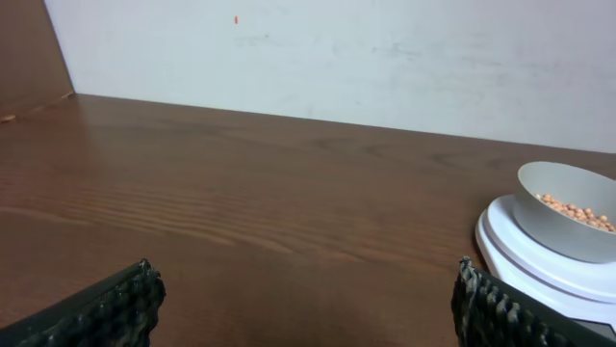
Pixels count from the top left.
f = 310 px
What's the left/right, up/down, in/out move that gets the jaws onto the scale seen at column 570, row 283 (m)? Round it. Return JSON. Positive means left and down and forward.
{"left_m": -0.23, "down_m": 0.13, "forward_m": 0.13}
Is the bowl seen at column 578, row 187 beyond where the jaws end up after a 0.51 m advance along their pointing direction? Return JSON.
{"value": false}
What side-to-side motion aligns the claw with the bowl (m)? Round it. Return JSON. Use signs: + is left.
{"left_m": -0.30}
